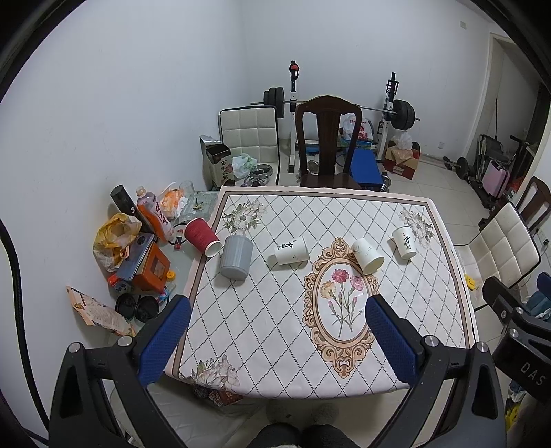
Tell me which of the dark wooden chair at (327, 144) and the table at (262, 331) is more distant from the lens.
The dark wooden chair
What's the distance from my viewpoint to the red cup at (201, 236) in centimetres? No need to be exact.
~60cm
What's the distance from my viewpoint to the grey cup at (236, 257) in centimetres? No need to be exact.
~54cm
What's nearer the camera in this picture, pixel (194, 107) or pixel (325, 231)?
Pixel (325, 231)
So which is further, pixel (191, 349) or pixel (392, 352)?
Pixel (191, 349)
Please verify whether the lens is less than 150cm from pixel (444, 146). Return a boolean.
False
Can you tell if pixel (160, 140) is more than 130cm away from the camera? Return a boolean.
False
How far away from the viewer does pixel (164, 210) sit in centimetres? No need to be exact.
~72cm
